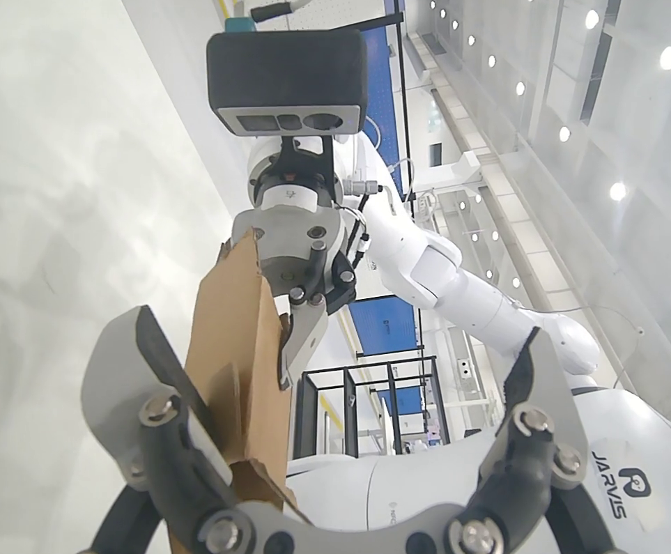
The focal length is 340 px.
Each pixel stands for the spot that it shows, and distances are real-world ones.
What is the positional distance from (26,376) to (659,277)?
5.00 metres

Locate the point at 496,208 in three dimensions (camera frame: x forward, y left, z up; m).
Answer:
(6.064, -2.945, 1.269)

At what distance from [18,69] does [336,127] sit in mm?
299

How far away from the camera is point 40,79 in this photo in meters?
0.30

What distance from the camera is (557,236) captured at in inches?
197.05

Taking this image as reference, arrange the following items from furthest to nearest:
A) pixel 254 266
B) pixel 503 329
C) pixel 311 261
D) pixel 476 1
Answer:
pixel 476 1 > pixel 503 329 > pixel 311 261 > pixel 254 266

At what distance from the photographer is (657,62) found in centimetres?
309.1

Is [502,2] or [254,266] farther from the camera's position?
[502,2]

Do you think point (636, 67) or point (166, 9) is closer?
point (166, 9)

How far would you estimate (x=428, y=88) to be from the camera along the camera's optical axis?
21.882 feet

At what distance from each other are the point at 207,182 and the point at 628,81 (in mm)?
4922

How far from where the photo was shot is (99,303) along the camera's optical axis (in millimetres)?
321

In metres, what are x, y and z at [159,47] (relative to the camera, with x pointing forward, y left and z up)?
(1.648, 0.822, 1.072)

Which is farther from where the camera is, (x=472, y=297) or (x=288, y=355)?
(x=472, y=297)

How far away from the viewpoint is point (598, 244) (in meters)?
4.20

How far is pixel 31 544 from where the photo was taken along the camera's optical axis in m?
0.21

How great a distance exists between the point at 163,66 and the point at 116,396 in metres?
2.03

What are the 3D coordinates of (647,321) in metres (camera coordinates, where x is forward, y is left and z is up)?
(3.567, -3.699, -0.499)

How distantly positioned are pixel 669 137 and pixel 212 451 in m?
4.76

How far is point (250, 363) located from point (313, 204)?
129mm

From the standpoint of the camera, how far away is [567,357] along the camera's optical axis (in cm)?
49.0

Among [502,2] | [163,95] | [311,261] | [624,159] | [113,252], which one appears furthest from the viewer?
[502,2]

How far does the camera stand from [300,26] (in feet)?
8.46
